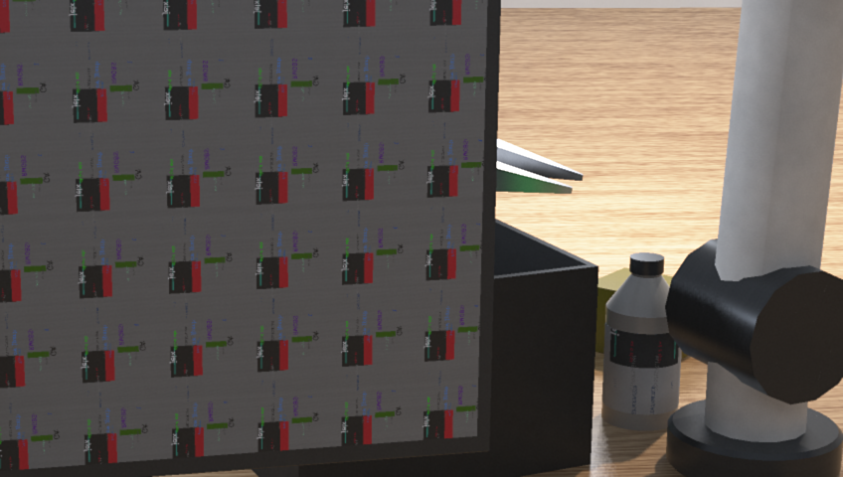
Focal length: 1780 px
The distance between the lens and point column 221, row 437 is 113 cm.
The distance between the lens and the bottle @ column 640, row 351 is 153 cm.
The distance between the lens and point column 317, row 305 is 113 cm.
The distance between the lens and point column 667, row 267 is 207 cm.
